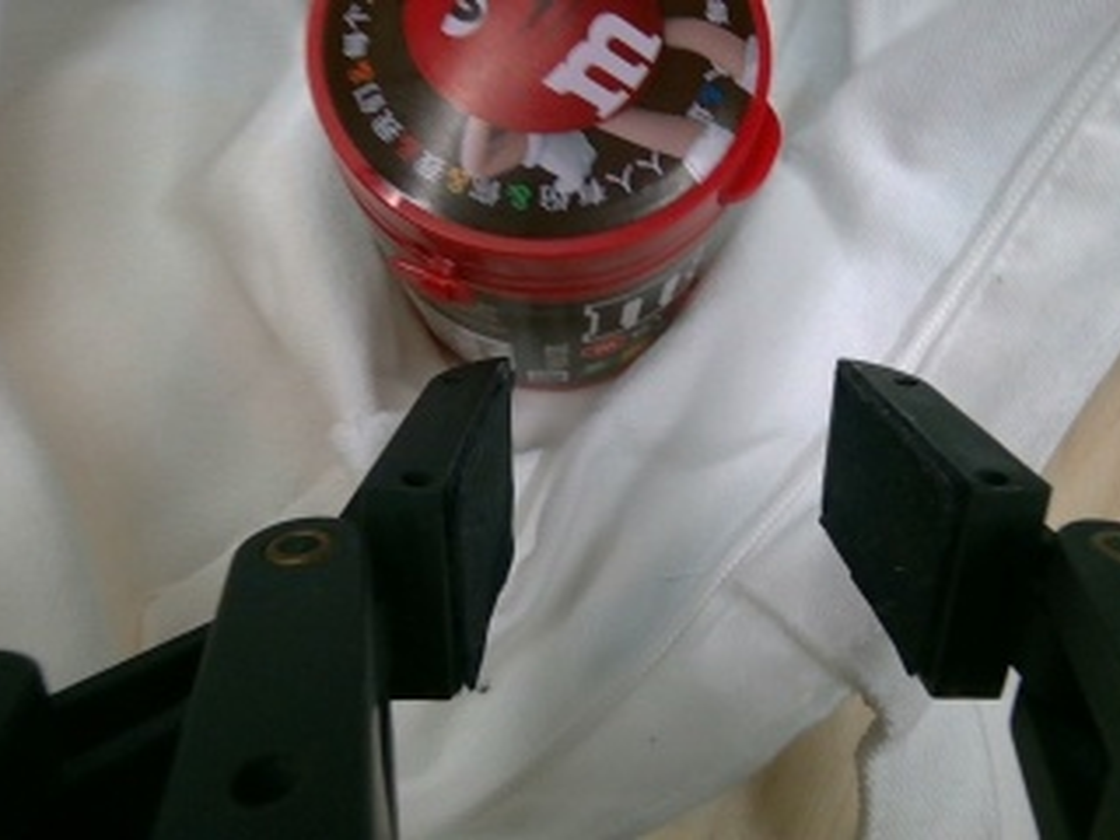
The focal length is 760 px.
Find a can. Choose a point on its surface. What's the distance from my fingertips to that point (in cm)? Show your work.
Where the fingertips would meet: at (690, 433), depth ~ 11.2 cm
Can: at (554, 131), depth ~ 9.9 cm
Forward = object depth - fingertip depth = 9.9 - 11.2 = -1.3 cm
Right of the fingertips ~ -1.9 cm
Down from the fingertips ~ -4.0 cm
Straight-line distance = sqrt(forward**2 + right**2 + down**2) = sqrt((-1.3)**2 + (-1.9)**2 + (-4.0)**2) = 4.6 cm
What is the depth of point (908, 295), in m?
0.16
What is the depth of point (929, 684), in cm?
8.2
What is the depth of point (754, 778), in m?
0.16
